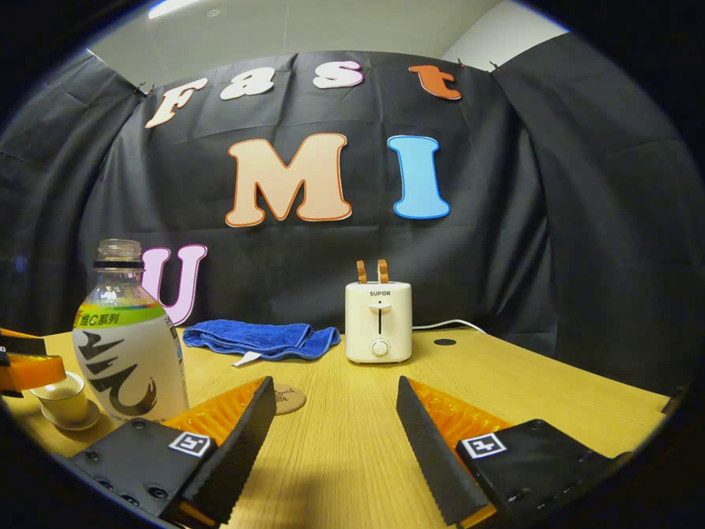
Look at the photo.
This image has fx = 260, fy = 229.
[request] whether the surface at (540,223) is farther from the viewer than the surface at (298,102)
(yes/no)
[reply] No
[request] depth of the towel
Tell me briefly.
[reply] Measured from the camera, the towel is 54.6 centimeters away.
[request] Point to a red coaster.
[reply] I can't see the red coaster here.
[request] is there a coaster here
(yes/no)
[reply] Yes
